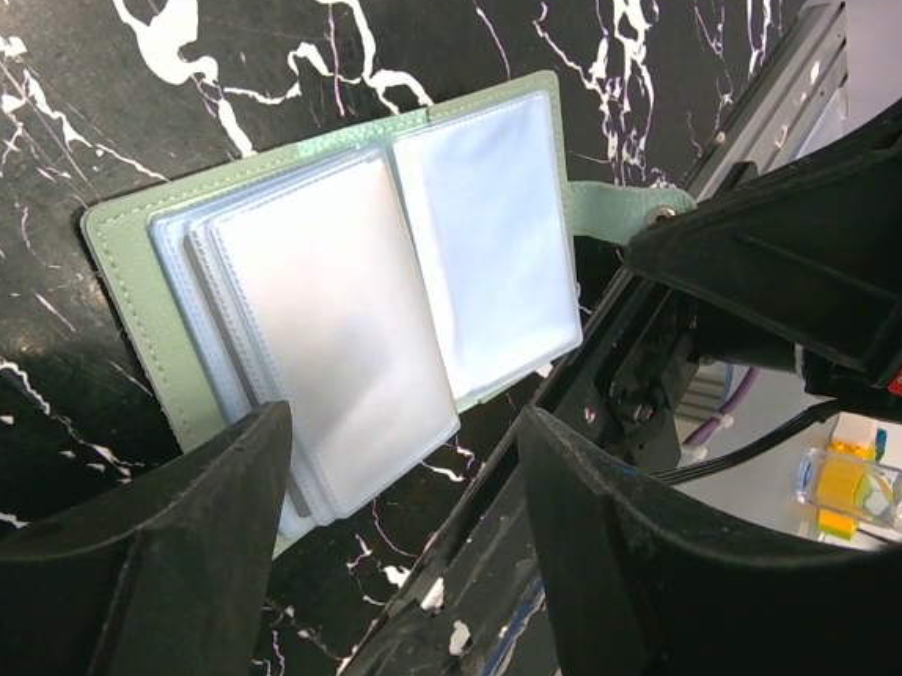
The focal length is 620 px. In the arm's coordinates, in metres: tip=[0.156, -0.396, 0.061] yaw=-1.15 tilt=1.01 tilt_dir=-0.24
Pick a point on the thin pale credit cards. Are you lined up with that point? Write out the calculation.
Thin pale credit cards: at (333, 334)
Going straight down, the gripper lands at: (329, 400)
Error right in the picture ≈ 0.002 m
Error up in the picture ≈ 0.019 m
Picture right, in the arm's axes = (cos(yaw), sin(yaw)) = (cos(-1.15), sin(-1.15)) = (0.408, -0.913)
Picture up, in the arm's axes = (-sin(yaw), cos(yaw)) = (0.913, 0.408)
Move = error right × picture right + error up × picture up = 0.002 × (0.408, -0.913) + 0.019 × (0.913, 0.408) = (0.018, 0.006) m
Target = tip + move = (0.156, -0.396) + (0.018, 0.006) = (0.174, -0.390) m
Distance to move = √(0.018² + 0.006²) = 0.019 m
Lined up (within 0.02 m)? 0.019 < 0.02, so yes
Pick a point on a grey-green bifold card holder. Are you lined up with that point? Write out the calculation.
Grey-green bifold card holder: at (377, 263)
Going straight down, the gripper lands at: (329, 400)
Error right in the picture ≈ 0.018 m
Error up in the picture ≈ 0.038 m
Picture right, in the arm's axes = (cos(yaw), sin(yaw)) = (cos(-1.15), sin(-1.15)) = (0.408, -0.913)
Picture up, in the arm's axes = (-sin(yaw), cos(yaw)) = (0.913, 0.408)
Move = error right × picture right + error up × picture up = 0.018 × (0.408, -0.913) + 0.038 × (0.913, 0.408) = (0.042, -0.001) m
Target = tip + move = (0.156, -0.396) + (0.042, -0.001) = (0.198, -0.397) m
Distance to move = √(0.042² + (-0.001)²) = 0.042 m
Lined up (within 0.02 m)? 0.042 ≥ 0.02, so no
